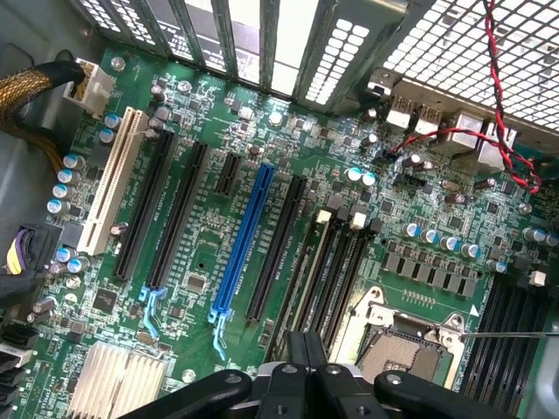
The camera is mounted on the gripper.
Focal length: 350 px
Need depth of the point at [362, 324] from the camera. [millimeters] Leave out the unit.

214

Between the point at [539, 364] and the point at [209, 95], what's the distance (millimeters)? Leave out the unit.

272

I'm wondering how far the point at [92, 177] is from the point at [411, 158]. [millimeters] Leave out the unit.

192

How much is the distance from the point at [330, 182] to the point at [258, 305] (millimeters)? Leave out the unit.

87

